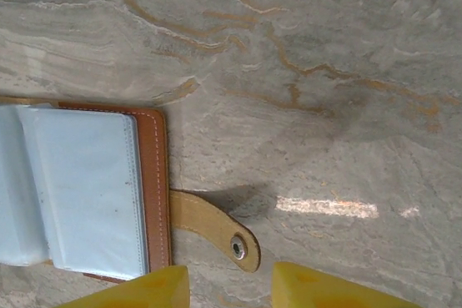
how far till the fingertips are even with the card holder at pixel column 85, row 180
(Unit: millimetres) 73 mm
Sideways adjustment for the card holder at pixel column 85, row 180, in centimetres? 7.2 cm left
